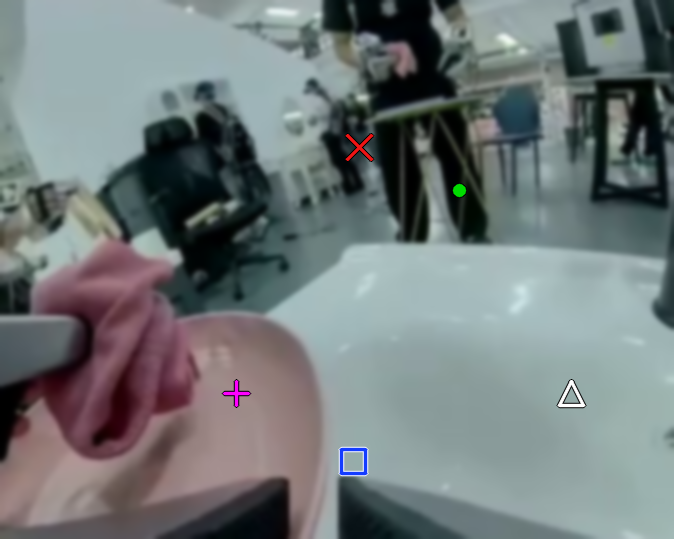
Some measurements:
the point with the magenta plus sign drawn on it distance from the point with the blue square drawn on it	8 centimetres
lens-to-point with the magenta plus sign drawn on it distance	16 centimetres
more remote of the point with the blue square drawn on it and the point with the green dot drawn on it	The point with the green dot drawn on it
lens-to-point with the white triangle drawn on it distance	13 centimetres
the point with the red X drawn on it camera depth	381 centimetres
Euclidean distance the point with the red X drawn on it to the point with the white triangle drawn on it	401 centimetres
